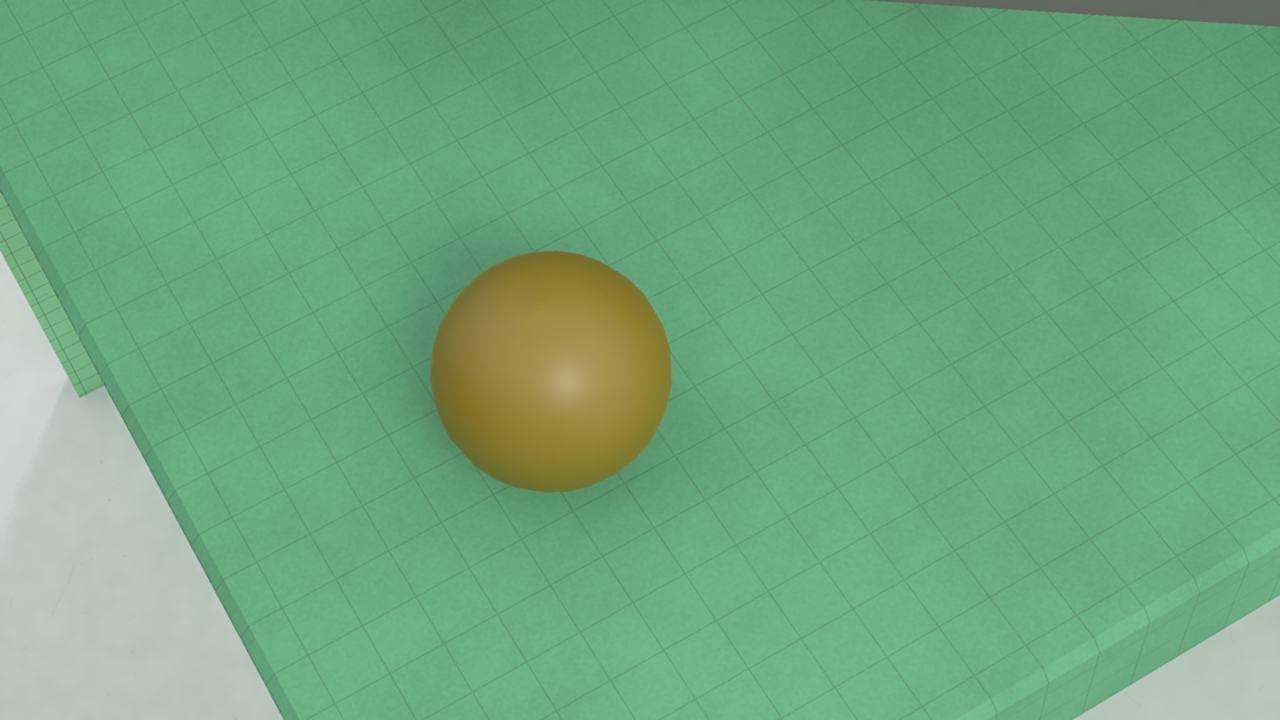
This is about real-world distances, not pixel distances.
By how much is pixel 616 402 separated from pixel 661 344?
0.01 metres

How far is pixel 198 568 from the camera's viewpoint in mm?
1369

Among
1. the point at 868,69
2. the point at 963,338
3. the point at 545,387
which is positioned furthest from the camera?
the point at 868,69

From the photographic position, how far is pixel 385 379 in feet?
1.28

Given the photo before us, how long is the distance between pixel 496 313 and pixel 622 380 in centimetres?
2.3

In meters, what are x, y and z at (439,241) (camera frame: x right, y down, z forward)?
(-0.037, -0.022, 0.406)

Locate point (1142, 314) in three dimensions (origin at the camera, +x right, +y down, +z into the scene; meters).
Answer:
(0.088, -0.008, 0.389)

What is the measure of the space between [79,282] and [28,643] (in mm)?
999

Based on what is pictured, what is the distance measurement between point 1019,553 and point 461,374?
0.10 metres

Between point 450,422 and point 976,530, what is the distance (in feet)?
0.29

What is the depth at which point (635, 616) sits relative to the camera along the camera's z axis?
0.36 meters

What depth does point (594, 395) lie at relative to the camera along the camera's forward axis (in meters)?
0.35

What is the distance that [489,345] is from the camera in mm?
349

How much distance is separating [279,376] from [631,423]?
2.90 inches

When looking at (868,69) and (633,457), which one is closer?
(633,457)

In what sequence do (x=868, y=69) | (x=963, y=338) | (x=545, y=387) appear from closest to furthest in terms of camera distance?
(x=545, y=387) → (x=963, y=338) → (x=868, y=69)

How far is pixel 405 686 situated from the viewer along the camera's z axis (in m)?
0.36

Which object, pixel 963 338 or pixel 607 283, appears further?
pixel 963 338

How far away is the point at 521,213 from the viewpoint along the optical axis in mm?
408

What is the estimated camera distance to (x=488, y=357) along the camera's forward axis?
1.144 ft

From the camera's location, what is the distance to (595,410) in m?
0.35

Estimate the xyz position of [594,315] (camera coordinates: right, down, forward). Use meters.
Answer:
(-0.007, -0.007, 0.350)

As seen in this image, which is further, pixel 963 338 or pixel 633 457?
pixel 963 338
